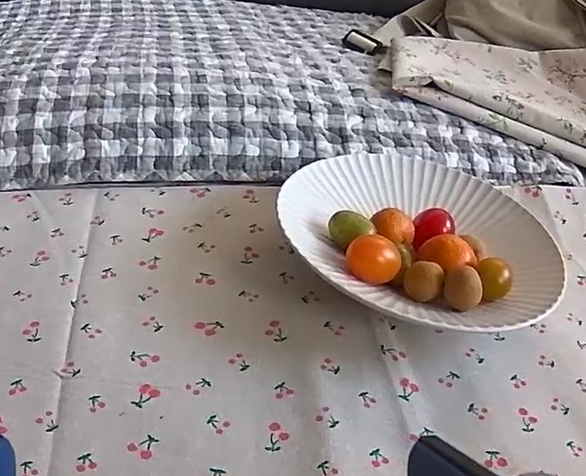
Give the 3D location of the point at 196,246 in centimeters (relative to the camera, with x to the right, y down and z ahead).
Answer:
(-7.1, 0.6, 44.7)

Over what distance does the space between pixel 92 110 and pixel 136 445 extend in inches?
12.88

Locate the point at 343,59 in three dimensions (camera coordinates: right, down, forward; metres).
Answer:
(0.063, -0.210, 0.691)

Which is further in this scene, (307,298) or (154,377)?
(307,298)

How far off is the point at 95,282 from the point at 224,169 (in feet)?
0.542

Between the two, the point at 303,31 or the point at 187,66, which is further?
the point at 303,31

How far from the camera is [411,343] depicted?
1.264ft

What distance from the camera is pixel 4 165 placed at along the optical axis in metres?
0.485

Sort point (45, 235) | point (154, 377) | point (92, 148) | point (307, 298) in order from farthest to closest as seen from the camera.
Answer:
point (92, 148) > point (45, 235) > point (307, 298) > point (154, 377)

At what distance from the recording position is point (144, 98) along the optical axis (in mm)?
530

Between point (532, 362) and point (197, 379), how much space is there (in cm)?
22.2

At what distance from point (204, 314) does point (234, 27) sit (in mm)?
520

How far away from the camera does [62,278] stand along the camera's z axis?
0.400m

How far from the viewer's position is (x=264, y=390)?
0.339 m

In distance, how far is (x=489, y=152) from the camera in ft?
1.870

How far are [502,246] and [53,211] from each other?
36.0 cm

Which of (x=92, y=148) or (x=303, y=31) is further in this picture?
(x=303, y=31)

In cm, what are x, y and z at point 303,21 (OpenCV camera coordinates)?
(2.3, -32.5, 87.0)

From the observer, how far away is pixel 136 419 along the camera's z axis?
0.311 m

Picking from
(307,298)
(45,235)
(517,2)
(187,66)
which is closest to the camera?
(307,298)

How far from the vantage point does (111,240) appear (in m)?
0.444

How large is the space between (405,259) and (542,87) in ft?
1.341

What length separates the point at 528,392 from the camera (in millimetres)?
358
